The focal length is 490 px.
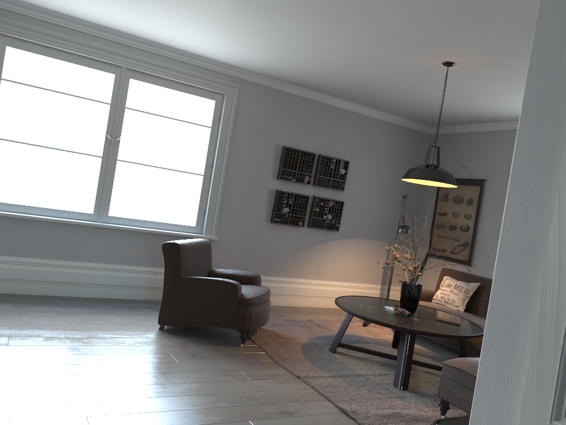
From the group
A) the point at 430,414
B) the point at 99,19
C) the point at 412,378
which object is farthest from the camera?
the point at 99,19

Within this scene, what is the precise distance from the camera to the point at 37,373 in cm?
302

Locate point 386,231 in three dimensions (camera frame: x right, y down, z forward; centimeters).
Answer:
(148, 31, 701)

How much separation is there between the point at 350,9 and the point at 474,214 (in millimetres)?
3790

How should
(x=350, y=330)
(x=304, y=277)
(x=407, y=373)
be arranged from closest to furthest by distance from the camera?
(x=407, y=373) → (x=350, y=330) → (x=304, y=277)

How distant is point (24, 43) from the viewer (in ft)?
15.4

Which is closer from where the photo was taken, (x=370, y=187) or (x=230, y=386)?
(x=230, y=386)

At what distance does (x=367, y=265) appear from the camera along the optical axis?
6893 millimetres

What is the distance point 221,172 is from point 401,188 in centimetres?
278

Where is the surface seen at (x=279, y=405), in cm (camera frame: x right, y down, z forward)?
(-2, 125, 313)

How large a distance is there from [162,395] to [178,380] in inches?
10.9

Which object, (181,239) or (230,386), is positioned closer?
(230,386)

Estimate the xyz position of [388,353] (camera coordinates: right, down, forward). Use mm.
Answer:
(946, 1298, 4404)

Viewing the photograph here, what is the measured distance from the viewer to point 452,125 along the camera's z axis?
682 centimetres

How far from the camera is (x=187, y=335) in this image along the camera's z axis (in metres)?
4.31

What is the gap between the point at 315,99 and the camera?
6.24 metres

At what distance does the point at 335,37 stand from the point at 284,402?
2.91m

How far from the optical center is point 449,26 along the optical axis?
11.7 feet

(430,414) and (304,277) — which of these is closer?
(430,414)

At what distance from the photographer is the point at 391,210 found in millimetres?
7021

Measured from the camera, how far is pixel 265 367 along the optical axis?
12.5 ft

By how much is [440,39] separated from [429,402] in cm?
275

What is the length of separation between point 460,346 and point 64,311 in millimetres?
3556
